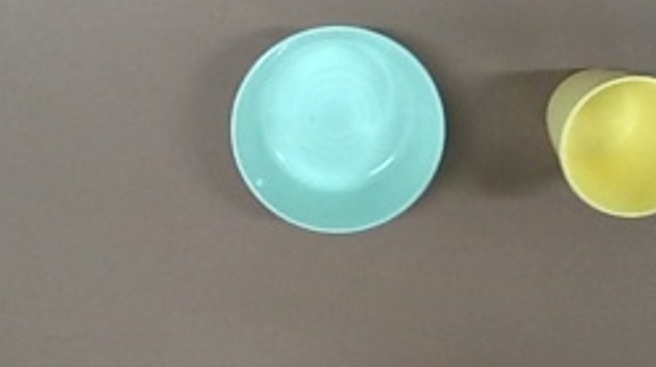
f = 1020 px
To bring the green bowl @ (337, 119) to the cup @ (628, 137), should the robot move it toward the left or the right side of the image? right
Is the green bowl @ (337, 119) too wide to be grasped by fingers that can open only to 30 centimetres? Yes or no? No
